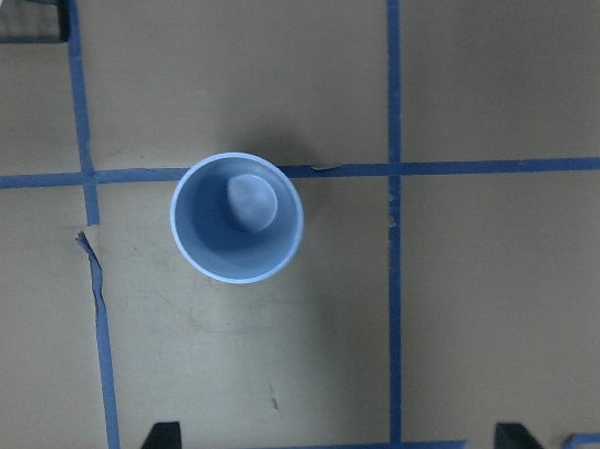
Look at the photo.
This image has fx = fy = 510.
Tool tip moves 30 cm along its heading. Still short of the cup seen at (236,207) afterwards? Write 1 for yes and 0 for no.
Answer:
0
Relative to where the hand is now, is the cup seen at (236,207) left or right? Answer in a sentence.
Answer:
To line up with the cup seen at (236,207), the gripper must shift left.
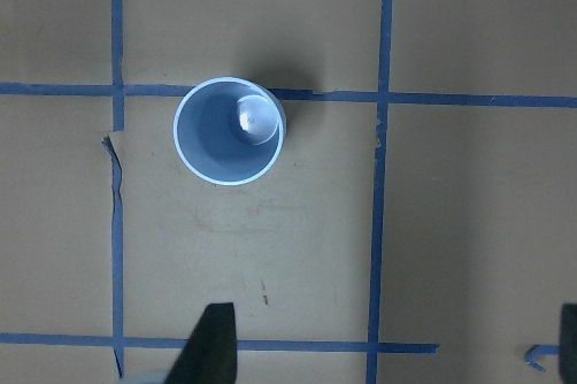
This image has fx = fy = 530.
Tool tip moves 50 cm along its heading. Still short of the cup seen at (230,120) afterwards? Write 1 for yes and 0 for no.
Answer:
0
Relative to where the hand is now, is the cup seen at (230,120) left or right? Answer in a sentence.
Answer:
To line up with the cup seen at (230,120), the gripper must shift left.
